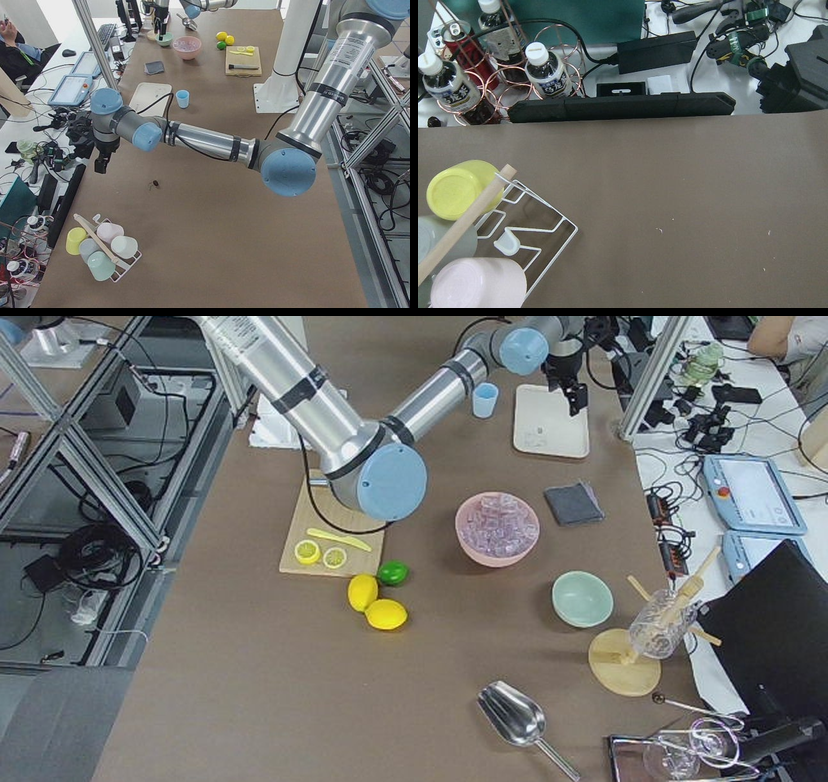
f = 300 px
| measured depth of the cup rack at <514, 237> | 31 cm |
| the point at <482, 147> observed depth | 51 cm |
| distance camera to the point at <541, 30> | 58 cm |
